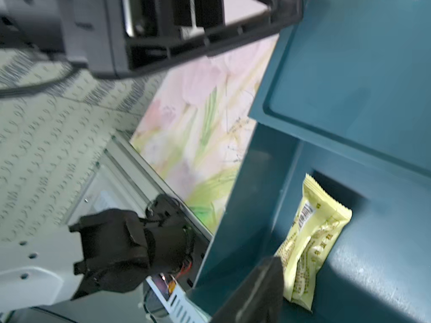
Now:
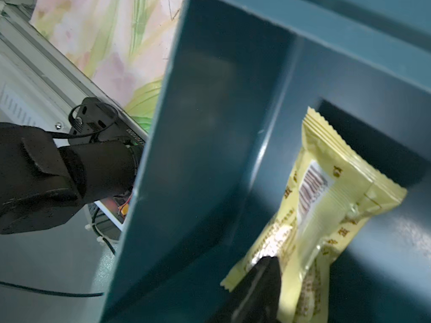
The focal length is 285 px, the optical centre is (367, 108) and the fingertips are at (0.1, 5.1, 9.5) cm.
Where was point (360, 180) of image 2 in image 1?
[330, 209]
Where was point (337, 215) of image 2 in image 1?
[316, 228]
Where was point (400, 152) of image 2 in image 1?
[350, 193]
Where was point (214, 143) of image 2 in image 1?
[256, 198]
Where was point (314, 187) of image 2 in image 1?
[306, 213]
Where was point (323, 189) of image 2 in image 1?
[310, 214]
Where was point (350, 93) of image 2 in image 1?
[327, 166]
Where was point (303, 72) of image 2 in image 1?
[303, 157]
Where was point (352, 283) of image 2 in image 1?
[327, 279]
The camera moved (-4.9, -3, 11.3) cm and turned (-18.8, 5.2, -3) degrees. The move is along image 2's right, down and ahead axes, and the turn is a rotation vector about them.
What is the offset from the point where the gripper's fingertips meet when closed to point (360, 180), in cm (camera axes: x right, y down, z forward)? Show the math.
In image 1: (330, 209)
Lens distortion: small, but non-square pixels can throw off triangulation
Estimated depth ~ 11.4 cm
Right of the camera ~ -0.3 cm
Down from the camera ~ 2.7 cm
Offset = (right, down, depth) - fingertips = (-0.3, 2.7, 11.4) - (0.1, 5.1, 9.5) = (-0.4, -2.4, 1.9) cm
Between the fingers? no
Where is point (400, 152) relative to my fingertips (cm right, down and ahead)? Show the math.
In image 1: (350, 193)
Lens distortion: small
Corrected for the turn = (350, 193) rotated by (18.8, -5.2, 3) degrees = (323, 96)
Shift in x = 323 - 400 = -77 px
Pixels from centre = 323 - 367 = -44 px
Depth = (focal length * move right - pixels from centre * move ahead) / shift = (285 * (-4.9) - (-44) * 11.3) / (-77) = (-1396.5 - (-497.2)) / (-77) = -899.3 / (-77) = 11.7 cm
Right of the camera = (x - centre x) * depth / focal length = (400 - 367) * 11.7 / 285 = 1.4 cm
Down from the camera = (y - centre y) * depth / focal length = (152 - 108) * 11.7 / 285 = 1.8 cm
Offset = (right, down, depth) - fingertips = (1.4, 1.8, 11.7) - (0.1, 5.1, 9.5) = (1.3, -3.3, 2.2) cm
Between the fingers? no
